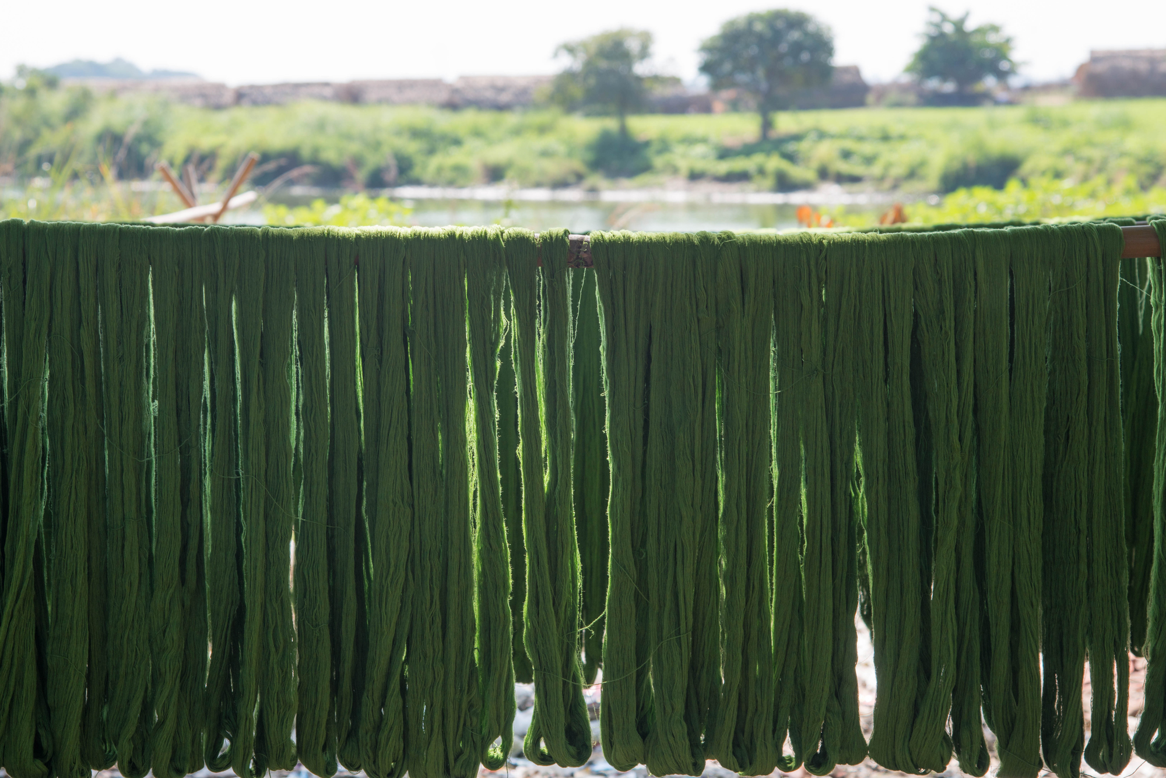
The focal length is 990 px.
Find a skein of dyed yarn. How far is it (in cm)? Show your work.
Position in the image: (547, 495)
Edges: (542, 234), (565, 766)
Apparent size = sqrt((565 - 542)**2 + (766 - 234)**2) = 532 px
Actual size ~ 67.0 cm
Distance = focal length * actual size / apparent size = 990 * 67.0 / 532 = 124.7 cm
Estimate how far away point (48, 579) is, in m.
1.29
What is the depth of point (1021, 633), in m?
1.28
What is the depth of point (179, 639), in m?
1.26
